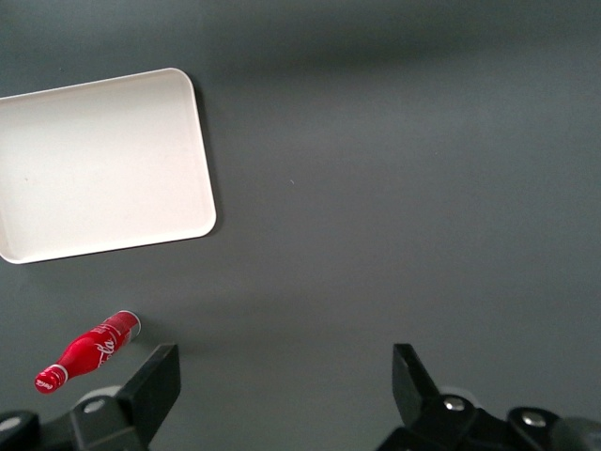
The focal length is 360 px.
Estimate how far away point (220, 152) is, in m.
0.583
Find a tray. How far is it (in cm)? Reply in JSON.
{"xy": [105, 173], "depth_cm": 59.2}
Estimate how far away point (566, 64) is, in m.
0.555
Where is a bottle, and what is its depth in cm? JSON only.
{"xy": [92, 348], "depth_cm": 51.1}
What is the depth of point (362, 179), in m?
0.583
